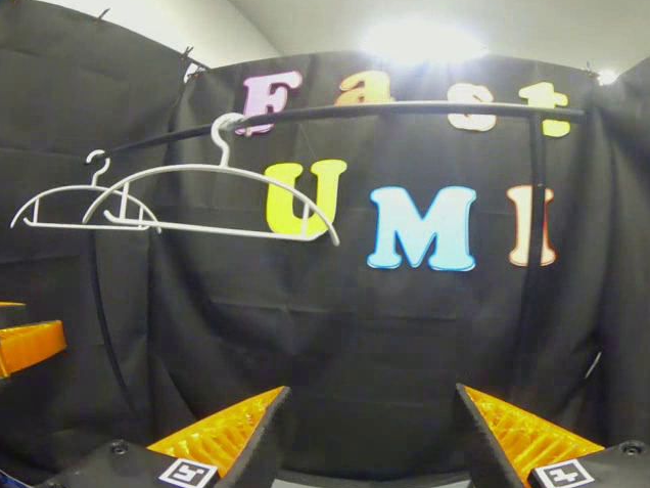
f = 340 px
The depth at the spot at (354,31) is 225.7 cm.
The spot at (171,424) appears at a camera distance of 107.7 cm.
From the viewpoint of this photo, the spot at (299,154) is 114.4 cm away.
Measured from the camera, the spot at (608,197) is 71.4 cm away.
From the lens, the spot at (352,232) is about 105.0 cm away.
The spot at (138,113) lies at roughly 115.7 cm from the camera.
From the spot at (299,154) to the spot at (608,197) it is 105.9 cm.
